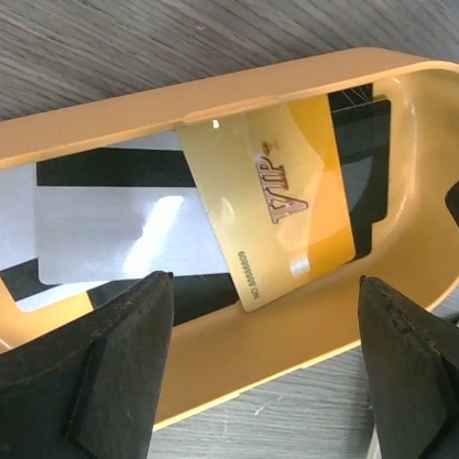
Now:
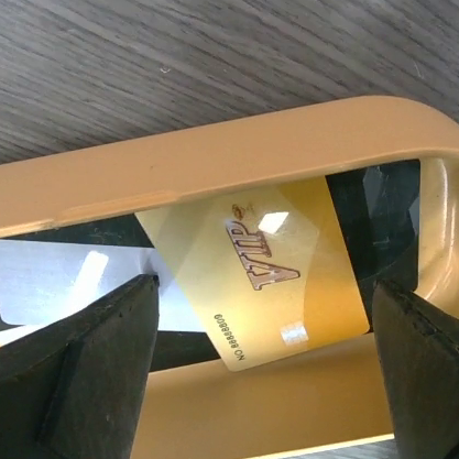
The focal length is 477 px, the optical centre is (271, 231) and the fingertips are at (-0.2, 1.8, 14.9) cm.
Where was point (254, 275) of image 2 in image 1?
[274, 208]
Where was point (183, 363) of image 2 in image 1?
[205, 312]
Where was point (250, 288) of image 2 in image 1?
[269, 222]
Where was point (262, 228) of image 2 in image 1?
[283, 162]
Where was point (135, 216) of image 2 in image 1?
[183, 152]
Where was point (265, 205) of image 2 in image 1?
[287, 140]
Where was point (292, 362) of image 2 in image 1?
[297, 295]
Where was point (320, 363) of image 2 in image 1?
[320, 293]
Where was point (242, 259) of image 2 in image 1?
[265, 193]
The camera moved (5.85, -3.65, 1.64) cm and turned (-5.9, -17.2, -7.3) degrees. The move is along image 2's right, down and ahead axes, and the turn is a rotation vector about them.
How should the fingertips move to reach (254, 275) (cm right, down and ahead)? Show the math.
Same point in image 1: (274, 208)
Lens distortion: small
Without the rotation = (274, 208) rotated by (5.9, 17.2, 7.3) degrees = (429, 166)
Parallax in x = 429 - 254 = 175 px
Pixels from centre = 429 - 271 = 158 px
Depth = (focal length * move right - pixels from centre * move ahead) / parallax = (477 * 5.85 - 158 * 1.64) / 175 = (2790.45 - 259.12) / 175 = 2531.33 / 175 = 14.5 cm
Right of the camera = (x - centre x) * depth / focal length = (254 - 271) * 14.5 / 477 = -0.5 cm
Down from the camera = (y - centre y) * depth / focal length = (275 - 231) * 14.5 / 477 = 1.3 cm
From the fingertips = (right, down, depth) - fingertips = (-0.5, 1.3, 14.5) - (-0.2, 1.8, 14.9) = (-0.3, -0.5, -0.4) cm
Between the fingers? yes
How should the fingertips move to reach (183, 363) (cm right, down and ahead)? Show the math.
Same point in image 1: (205, 312)
Lens distortion: small
Without the rotation = (205, 312) rotated by (5.9, 17.2, 7.3) degrees = (342, 262)
Parallax in x = 342 - 183 = 159 px
Pixels from centre = 342 - 271 = 71 px
Depth = (focal length * move right - pixels from centre * move ahead) / parallax = (477 * 5.85 - 71 * 1.64) / 159 = (2790.45 - 116.44) / 159 = 2674.01 / 159 = 16.8 cm
Right of the camera = (x - centre x) * depth / focal length = (183 - 271) * 16.8 / 477 = -3.1 cm
Down from the camera = (y - centre y) * depth / focal length = (363 - 231) * 16.8 / 477 = 4.6 cm
From the fingertips = (right, down, depth) - fingertips = (-3.1, 4.6, 16.8) - (-0.2, 1.8, 14.9) = (-2.9, 2.8, 1.9) cm
Between the fingers? no
